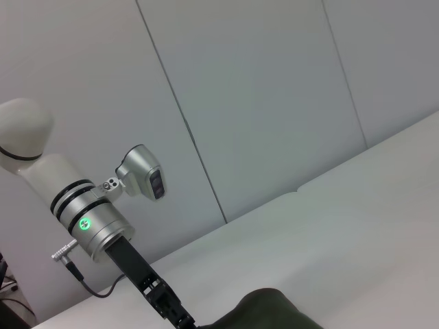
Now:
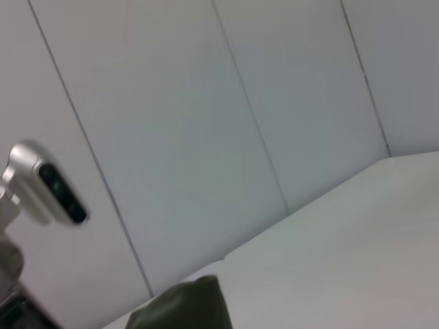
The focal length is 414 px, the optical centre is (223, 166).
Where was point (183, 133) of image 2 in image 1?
[258, 62]
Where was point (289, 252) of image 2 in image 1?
[367, 186]
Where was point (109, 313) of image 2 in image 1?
[186, 235]
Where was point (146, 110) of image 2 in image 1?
[221, 37]
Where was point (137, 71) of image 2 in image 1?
out of view
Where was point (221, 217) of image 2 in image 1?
[294, 150]
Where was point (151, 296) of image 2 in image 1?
[225, 221]
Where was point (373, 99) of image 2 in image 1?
out of view
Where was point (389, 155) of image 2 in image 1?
out of view
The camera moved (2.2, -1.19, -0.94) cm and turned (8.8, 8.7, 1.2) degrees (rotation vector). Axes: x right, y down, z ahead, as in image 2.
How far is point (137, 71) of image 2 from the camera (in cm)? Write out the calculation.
Same point in image 1: out of view, so can't triangulate
Depth by eye ≈ 87.2 cm
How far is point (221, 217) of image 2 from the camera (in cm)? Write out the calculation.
Same point in image 1: (294, 150)
Lens distortion: small
Corrected for the turn = (294, 150) rotated by (-8.8, -8.7, -1.2) degrees = (231, 213)
Parallax in x = 231 - 221 = 10 px
Pixels from centre = 231 - 223 = 8 px
Depth = (focal length * move right - pixels from centre * move ahead) / parallax = (414 * 2.2 - 8 * (-0.94)) / 10 = (910.8 - (-7.52)) / 10 = 918.32 / 10 = 91.8 cm
